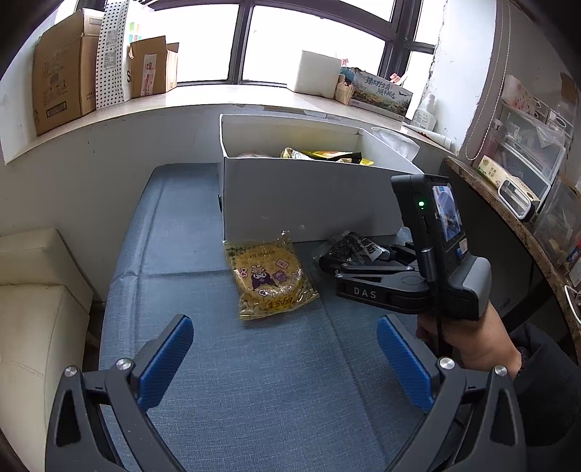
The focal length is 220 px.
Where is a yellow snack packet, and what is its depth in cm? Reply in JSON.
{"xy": [271, 279], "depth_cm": 23.0}
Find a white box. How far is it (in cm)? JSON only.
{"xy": [315, 200], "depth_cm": 25.3}
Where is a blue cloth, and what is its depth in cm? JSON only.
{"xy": [297, 390], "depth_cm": 17.1}
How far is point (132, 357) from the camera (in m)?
0.157
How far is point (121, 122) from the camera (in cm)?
30.3
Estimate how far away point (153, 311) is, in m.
0.195
